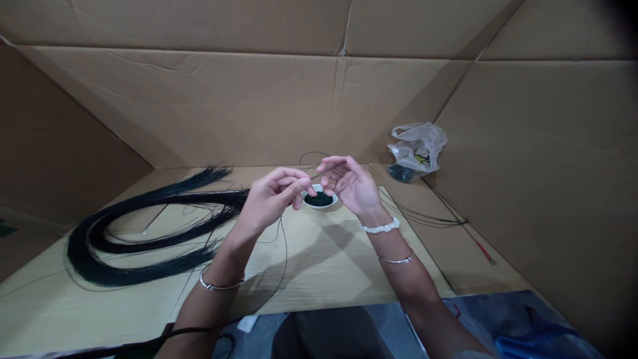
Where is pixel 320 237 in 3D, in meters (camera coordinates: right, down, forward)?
(0.009, 0.198, 0.407)

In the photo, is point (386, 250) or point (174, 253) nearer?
point (386, 250)

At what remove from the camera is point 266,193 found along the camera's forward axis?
196mm

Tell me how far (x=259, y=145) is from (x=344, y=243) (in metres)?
0.537

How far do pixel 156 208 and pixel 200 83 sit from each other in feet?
1.656

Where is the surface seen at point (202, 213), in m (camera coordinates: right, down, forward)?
(-0.340, 0.129, 0.463)

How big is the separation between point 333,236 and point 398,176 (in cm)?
39.3

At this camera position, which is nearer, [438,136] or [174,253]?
[174,253]

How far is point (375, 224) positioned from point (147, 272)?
1.613ft

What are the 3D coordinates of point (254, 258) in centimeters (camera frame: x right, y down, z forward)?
(-14.8, 24.2, 36.6)

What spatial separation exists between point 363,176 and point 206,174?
2.026 ft

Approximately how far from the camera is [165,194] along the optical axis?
518mm

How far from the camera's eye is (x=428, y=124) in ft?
1.591

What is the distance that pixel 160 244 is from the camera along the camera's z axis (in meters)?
0.382

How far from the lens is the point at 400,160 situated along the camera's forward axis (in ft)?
1.569

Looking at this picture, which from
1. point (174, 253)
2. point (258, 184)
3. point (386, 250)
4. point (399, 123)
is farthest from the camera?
point (399, 123)

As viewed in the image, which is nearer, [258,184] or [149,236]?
[258,184]

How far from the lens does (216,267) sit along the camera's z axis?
0.199m

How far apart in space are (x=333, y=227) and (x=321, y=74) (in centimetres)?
56.2

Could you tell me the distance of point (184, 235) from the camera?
398 mm

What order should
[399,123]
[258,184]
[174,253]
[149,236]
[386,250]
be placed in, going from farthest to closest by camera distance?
[399,123], [149,236], [174,253], [386,250], [258,184]

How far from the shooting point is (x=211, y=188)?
0.538m

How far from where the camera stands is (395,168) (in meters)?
0.604
